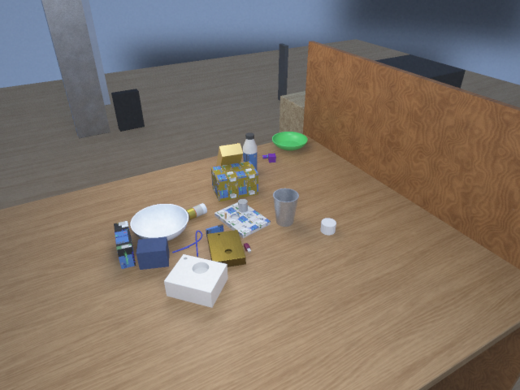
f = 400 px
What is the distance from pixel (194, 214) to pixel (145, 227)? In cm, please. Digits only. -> 14.7
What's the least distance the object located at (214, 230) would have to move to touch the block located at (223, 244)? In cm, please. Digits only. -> 1.3
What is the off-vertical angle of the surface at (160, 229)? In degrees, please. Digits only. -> 90
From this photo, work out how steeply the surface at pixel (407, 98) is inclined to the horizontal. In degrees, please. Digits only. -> 90
